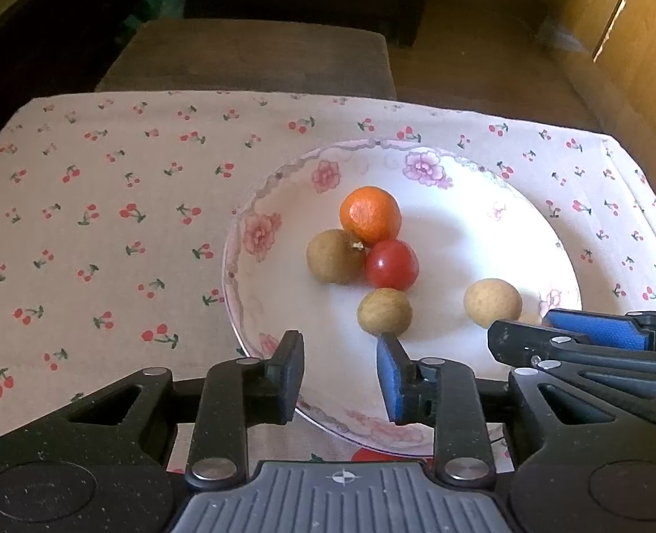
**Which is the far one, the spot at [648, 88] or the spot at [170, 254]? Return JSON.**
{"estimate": "spot at [648, 88]"}

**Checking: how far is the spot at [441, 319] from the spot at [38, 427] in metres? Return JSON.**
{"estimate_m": 0.195}

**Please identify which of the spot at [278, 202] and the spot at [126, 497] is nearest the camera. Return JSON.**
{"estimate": "spot at [126, 497]"}

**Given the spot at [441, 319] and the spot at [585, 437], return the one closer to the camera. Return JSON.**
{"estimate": "spot at [585, 437]"}

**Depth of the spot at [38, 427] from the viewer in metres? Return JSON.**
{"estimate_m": 0.064}

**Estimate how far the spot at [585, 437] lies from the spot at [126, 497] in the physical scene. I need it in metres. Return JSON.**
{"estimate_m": 0.077}

